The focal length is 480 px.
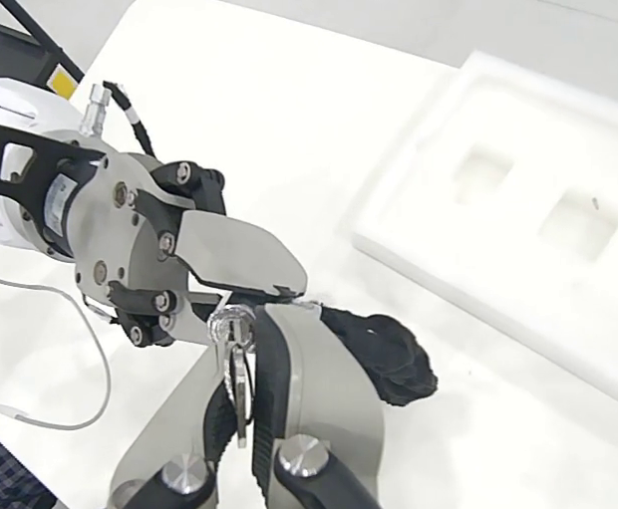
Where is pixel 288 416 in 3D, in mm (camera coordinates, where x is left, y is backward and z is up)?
(5, -96, -34)

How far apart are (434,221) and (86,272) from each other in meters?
0.305

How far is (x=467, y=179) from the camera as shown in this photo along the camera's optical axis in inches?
17.98

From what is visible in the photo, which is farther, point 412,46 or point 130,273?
point 412,46

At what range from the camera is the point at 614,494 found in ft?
1.196

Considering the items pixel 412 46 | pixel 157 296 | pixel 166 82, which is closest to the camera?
pixel 157 296

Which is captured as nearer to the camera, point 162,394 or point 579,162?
point 579,162

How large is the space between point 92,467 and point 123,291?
358 millimetres

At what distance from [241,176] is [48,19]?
155.7 cm

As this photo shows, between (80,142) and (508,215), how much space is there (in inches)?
13.45

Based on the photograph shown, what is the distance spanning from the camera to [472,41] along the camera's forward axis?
1.256 metres

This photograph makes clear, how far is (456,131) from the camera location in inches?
18.50

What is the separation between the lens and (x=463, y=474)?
39.2 centimetres

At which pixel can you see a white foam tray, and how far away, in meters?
(594, 232), 0.415 meters

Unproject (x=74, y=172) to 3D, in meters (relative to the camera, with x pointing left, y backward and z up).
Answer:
(0.124, -0.250, 0.043)

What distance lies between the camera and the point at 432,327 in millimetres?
445

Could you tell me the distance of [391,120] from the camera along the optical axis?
0.527 m

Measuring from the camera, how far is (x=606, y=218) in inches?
16.40
